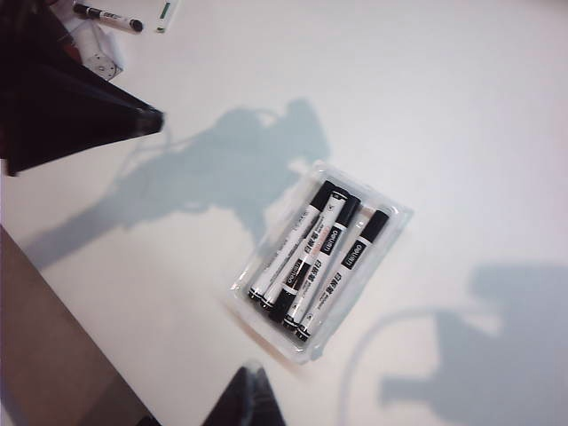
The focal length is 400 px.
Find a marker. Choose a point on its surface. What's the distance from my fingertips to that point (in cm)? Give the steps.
Where the fingertips would meet: at (251, 368), depth ~ 9.6 cm
Marker: at (322, 303), depth ~ 38.0 cm
Forward = object depth - fingertip depth = 38.0 - 9.6 = 28.4 cm
Right of the fingertips ~ 4.0 cm
Down from the fingertips ~ 5.0 cm
Straight-line distance = sqrt(forward**2 + right**2 + down**2) = sqrt(28.4**2 + 4.0**2 + 5.0**2) = 29.1 cm
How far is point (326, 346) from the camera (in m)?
0.385
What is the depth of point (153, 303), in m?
0.455
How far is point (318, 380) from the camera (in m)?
0.378
